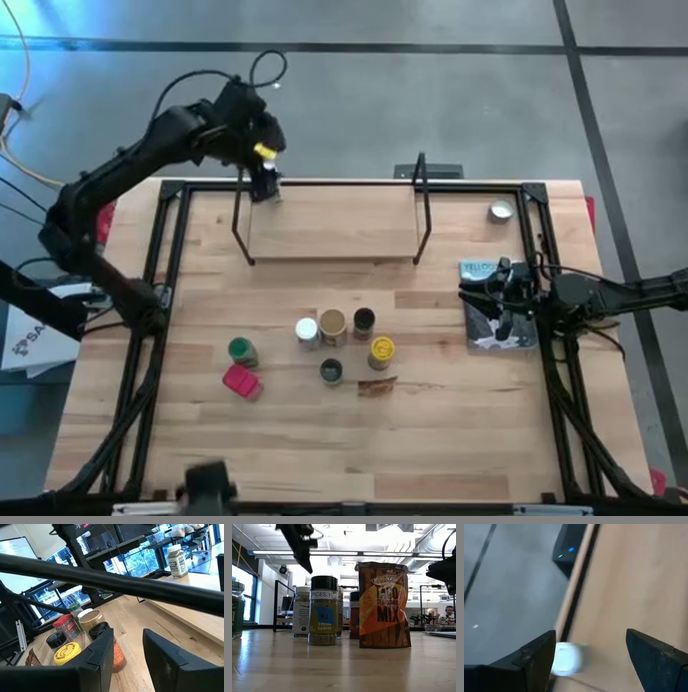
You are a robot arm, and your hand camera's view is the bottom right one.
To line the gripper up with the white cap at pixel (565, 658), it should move 26 millimetres to the left and 84 millimetres down.
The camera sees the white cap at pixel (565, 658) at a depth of 216 millimetres.
